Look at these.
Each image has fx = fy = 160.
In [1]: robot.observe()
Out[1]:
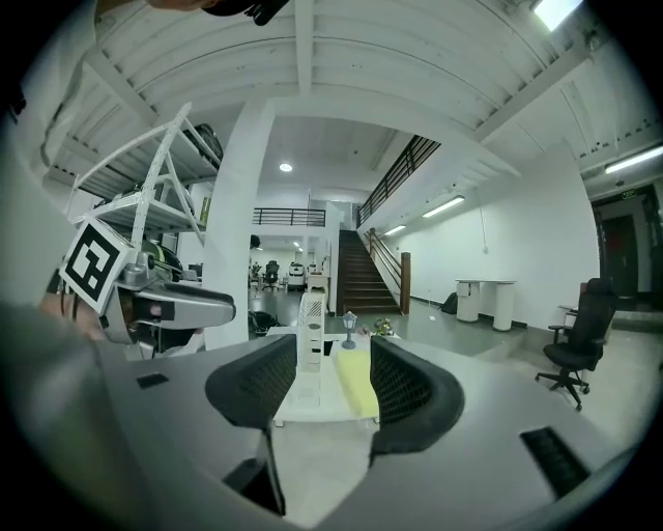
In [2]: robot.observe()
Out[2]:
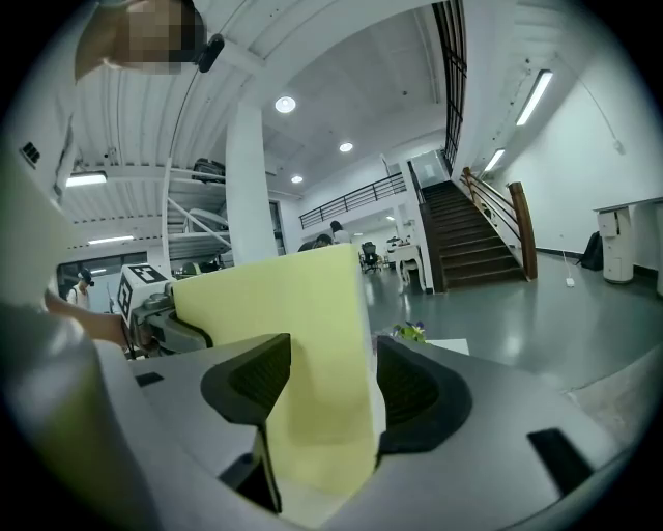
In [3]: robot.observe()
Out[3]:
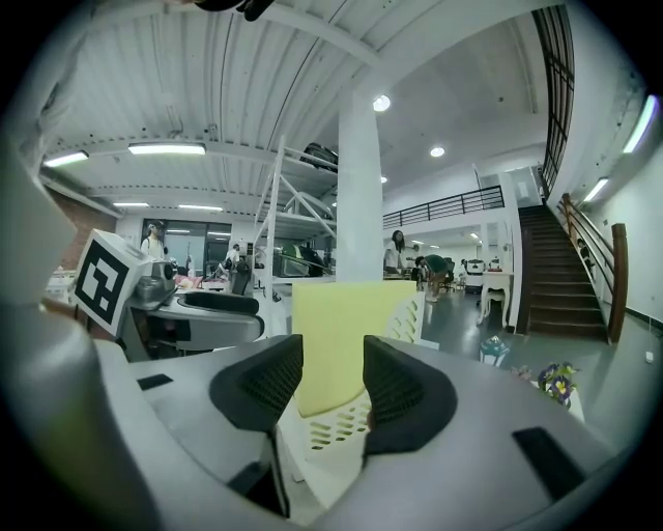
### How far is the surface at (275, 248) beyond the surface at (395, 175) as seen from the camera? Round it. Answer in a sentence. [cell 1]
Along the optical axis, the surface at (275, 248) lies beyond the surface at (395, 175) by 3.1 metres.

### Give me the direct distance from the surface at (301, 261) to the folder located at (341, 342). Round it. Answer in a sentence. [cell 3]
The Euclidean distance from the surface at (301, 261) to the folder located at (341, 342) measures 0.9 metres.

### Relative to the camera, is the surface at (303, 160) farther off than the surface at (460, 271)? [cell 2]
Yes

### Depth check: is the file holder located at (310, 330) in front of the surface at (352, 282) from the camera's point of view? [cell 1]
Yes

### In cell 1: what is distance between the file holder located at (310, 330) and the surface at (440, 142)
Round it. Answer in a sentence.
Going straight from the file holder located at (310, 330) to the surface at (440, 142) covers 2.2 metres.

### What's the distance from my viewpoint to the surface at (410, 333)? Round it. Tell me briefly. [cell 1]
The surface at (410, 333) sits 2.0 metres from the camera.

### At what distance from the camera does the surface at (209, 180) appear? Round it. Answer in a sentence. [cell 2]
The image puts the surface at (209, 180) at a depth of 1.0 metres.

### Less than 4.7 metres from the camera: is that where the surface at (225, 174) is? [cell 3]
Yes

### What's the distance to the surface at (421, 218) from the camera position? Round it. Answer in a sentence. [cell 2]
In camera coordinates, the surface at (421, 218) has a depth of 2.0 metres.

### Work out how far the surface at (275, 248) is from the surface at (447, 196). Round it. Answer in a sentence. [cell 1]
A straight line from the surface at (275, 248) to the surface at (447, 196) would be 6.5 metres long.

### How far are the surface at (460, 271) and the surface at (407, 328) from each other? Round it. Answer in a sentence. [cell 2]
The segment joining the surface at (460, 271) and the surface at (407, 328) has a length of 2.5 metres.

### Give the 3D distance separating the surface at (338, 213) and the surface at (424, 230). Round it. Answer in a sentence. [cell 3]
A string stretched from the surface at (338, 213) to the surface at (424, 230) would measure 6.3 metres.

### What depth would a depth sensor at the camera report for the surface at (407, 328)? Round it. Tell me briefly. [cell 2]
The depth of the surface at (407, 328) is 0.3 metres.

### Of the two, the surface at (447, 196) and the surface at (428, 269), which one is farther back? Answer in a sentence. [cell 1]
Between the surface at (447, 196) and the surface at (428, 269), the one lying at greater depth is the surface at (428, 269).

